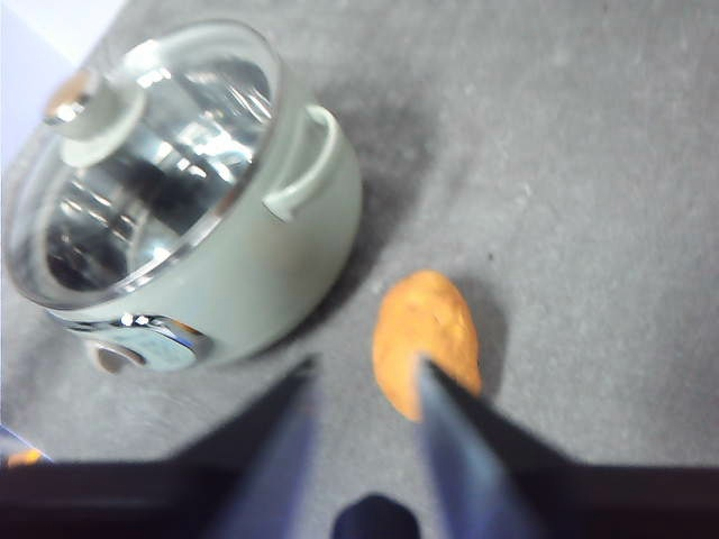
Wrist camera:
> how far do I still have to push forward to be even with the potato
137 millimetres
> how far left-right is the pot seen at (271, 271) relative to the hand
left by 62 millimetres
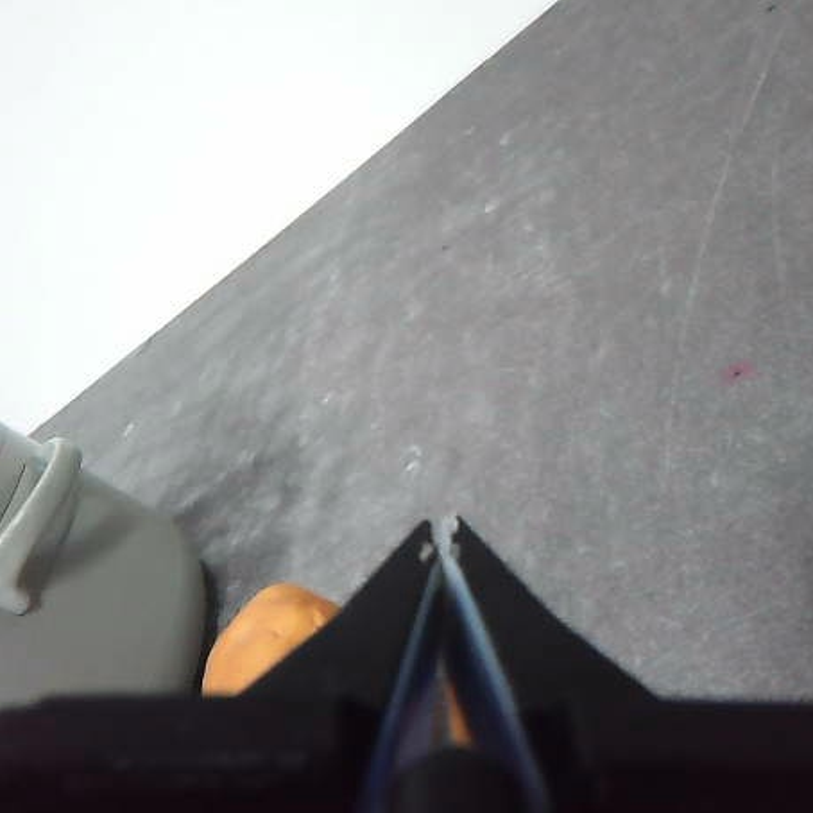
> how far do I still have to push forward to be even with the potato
100 millimetres
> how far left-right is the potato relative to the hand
left by 57 millimetres
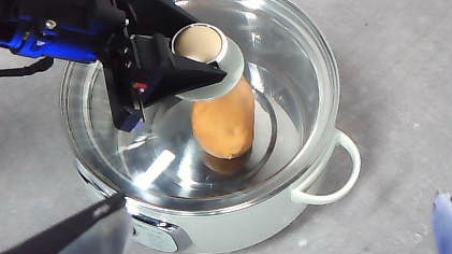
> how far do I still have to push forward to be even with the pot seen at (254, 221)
230 millimetres
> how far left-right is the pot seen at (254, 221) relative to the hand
left by 23 millimetres
